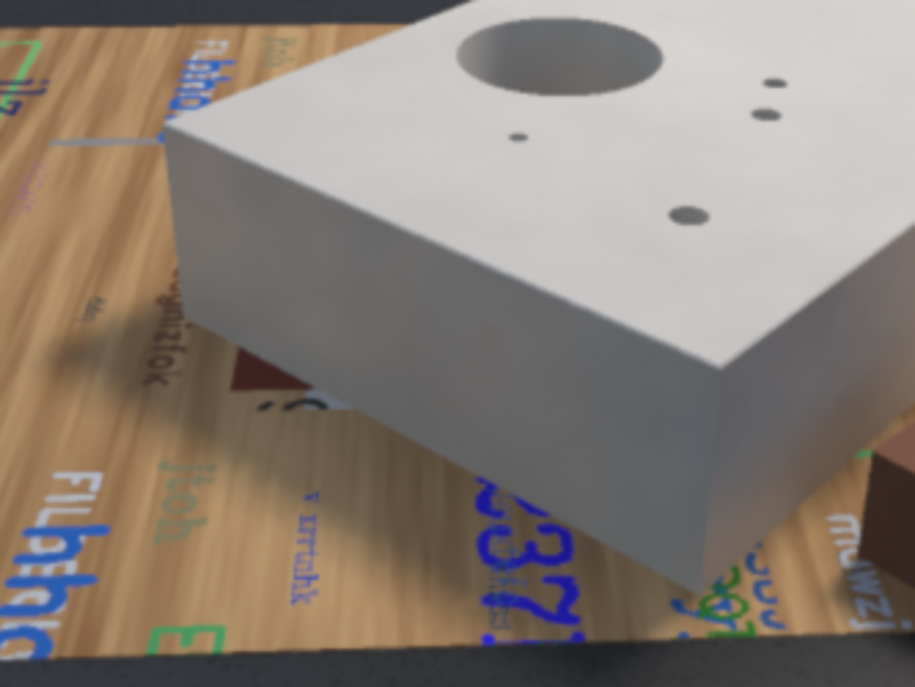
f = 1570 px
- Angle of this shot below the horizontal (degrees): 33 degrees
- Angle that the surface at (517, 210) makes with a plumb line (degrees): 90 degrees
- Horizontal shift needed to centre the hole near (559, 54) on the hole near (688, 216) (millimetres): 88mm
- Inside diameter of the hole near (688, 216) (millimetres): 8mm
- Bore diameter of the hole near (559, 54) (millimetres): 51mm
